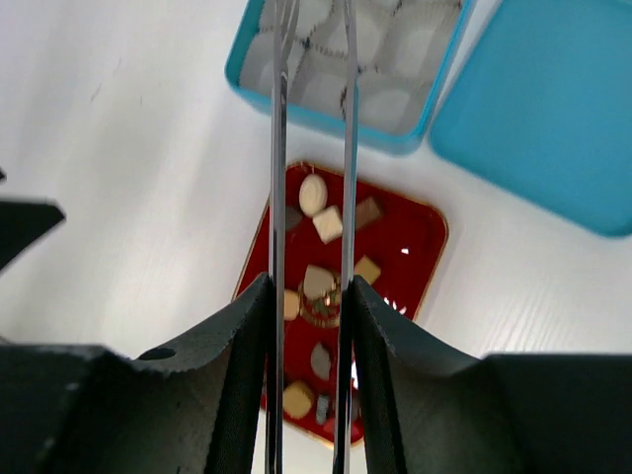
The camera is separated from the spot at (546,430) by 0.030 m.
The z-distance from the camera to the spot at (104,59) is 0.447 m.
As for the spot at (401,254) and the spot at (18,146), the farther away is the spot at (18,146).
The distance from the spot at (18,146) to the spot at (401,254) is 0.483 m.
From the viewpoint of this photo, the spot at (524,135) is 0.331 m away.
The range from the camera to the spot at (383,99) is 0.360 m.
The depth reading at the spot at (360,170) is 0.368 m.
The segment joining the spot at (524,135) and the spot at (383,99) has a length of 0.128 m.
